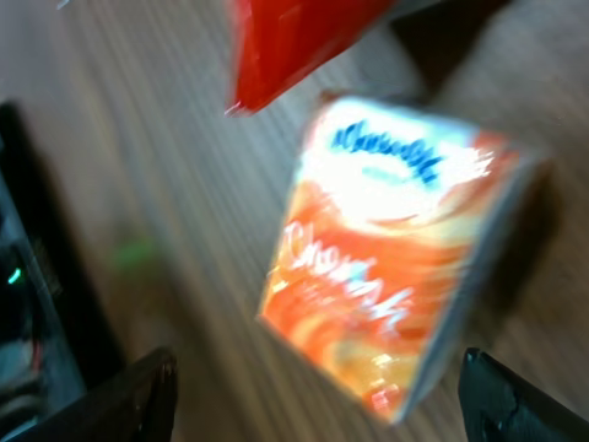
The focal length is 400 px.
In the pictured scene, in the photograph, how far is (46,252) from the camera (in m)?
0.27

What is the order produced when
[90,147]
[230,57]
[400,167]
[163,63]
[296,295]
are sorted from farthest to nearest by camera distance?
[90,147], [163,63], [230,57], [296,295], [400,167]

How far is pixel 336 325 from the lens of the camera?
101 mm

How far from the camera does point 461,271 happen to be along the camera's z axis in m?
0.08

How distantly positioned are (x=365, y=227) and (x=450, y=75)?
0.05 metres

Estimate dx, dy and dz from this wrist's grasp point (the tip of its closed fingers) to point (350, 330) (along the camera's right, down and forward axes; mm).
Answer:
(8, -7, 4)

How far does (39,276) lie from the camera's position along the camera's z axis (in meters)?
0.26

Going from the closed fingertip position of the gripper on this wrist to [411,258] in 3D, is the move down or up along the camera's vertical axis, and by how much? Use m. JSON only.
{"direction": "up", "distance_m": 0.027}

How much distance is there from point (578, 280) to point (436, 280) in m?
0.04

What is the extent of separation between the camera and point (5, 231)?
283 millimetres

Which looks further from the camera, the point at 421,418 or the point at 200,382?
the point at 200,382

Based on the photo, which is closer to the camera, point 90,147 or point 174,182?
point 174,182

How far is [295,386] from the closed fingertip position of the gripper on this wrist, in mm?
72

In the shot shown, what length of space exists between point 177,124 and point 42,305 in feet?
0.52

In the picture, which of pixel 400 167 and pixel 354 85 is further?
pixel 354 85

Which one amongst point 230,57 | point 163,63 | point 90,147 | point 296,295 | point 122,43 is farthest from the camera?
point 90,147

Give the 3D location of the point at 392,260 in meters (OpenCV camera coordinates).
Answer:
(0.022, 0.009, 0.088)

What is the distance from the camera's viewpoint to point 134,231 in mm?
227

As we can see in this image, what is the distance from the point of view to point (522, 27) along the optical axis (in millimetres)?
90

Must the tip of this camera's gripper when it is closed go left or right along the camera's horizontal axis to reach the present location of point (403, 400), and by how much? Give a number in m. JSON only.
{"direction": "right", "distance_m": 0.020}

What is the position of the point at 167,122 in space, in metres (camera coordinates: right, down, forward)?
(-0.059, -0.046, 0.189)

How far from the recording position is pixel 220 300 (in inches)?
7.24

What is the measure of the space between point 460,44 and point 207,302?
0.490 feet

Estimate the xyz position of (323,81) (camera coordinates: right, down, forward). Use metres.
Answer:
(0.010, -0.045, 0.128)

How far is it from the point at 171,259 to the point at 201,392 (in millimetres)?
70

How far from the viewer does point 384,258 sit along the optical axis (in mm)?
89

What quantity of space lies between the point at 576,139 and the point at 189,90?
0.15 metres
